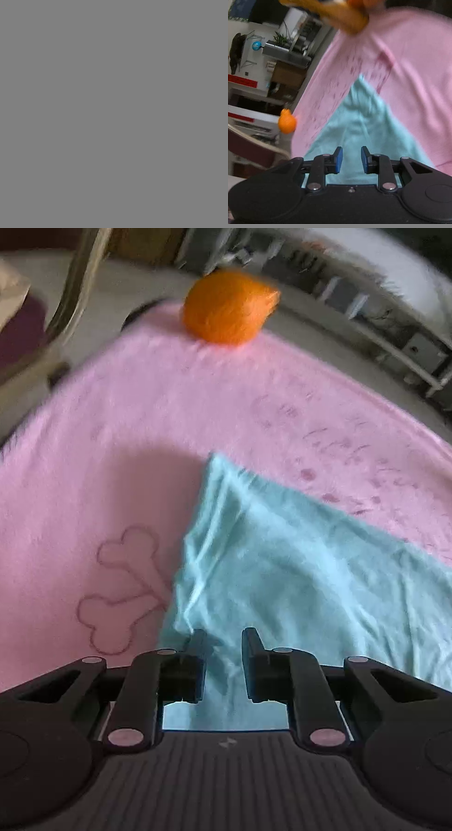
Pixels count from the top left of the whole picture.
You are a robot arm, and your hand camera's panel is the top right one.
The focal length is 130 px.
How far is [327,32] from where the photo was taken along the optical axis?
190.9 centimetres

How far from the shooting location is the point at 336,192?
52 mm

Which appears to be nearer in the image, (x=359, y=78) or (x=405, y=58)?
(x=405, y=58)

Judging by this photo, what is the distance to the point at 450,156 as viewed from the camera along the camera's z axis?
0.289 ft

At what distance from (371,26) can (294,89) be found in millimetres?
2335

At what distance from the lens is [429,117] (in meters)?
0.121

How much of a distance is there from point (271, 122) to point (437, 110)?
386.0 cm

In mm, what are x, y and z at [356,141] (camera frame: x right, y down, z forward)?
(27, 49, 210)

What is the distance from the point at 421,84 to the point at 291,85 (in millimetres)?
2394

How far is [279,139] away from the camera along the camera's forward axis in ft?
12.147

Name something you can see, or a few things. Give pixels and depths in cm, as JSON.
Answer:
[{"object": "pink blanket", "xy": [436, 86], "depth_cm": 12.0}]

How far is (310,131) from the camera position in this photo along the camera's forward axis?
1.325 feet

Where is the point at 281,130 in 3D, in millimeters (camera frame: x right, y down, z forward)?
(-269, 80, 540)

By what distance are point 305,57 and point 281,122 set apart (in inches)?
73.46

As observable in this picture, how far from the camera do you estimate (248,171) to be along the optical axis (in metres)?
1.772

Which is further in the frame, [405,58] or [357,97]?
[357,97]

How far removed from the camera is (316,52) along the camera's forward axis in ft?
7.005
